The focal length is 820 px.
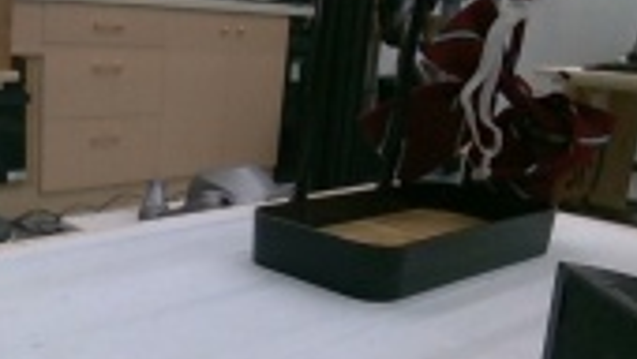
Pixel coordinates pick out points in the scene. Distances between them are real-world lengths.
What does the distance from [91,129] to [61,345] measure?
281.2cm

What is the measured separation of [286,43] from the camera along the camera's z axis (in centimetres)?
373.5

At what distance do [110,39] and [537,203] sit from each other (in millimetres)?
2665

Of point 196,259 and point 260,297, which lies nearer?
point 260,297

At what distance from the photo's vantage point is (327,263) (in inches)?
17.23

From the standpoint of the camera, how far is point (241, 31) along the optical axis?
3.515 m

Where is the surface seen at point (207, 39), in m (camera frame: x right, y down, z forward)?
(-0.464, -0.572, 3.389)

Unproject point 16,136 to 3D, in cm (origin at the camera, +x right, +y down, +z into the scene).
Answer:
(-108.4, -16.3, 282.1)

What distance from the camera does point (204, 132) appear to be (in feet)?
11.322

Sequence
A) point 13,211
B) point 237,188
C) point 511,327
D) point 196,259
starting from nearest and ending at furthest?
point 511,327, point 196,259, point 237,188, point 13,211

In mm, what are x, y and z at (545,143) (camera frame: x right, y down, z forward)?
(143, -21, 577)

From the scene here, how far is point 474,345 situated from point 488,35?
0.252m

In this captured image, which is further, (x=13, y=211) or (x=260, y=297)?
(x=13, y=211)

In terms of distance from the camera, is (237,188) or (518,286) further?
(237,188)

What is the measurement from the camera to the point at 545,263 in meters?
0.543

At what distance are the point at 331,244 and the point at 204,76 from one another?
3038 mm

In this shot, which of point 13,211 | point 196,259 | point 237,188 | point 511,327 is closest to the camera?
point 511,327

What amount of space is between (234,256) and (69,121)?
103.31 inches

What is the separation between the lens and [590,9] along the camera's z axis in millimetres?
3893

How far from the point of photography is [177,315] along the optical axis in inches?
14.80

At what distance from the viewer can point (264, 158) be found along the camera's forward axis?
12.301ft

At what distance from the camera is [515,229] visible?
1.707 ft
